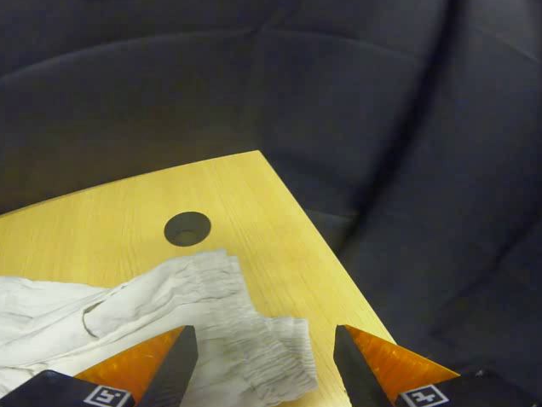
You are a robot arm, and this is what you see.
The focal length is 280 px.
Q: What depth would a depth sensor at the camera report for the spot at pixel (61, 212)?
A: 302 millimetres
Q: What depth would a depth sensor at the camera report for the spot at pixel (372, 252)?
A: 574 millimetres
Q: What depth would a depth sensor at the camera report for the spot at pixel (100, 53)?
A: 193 millimetres
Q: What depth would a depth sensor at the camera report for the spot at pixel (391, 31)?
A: 300 millimetres
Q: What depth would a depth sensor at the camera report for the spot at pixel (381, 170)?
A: 505 millimetres
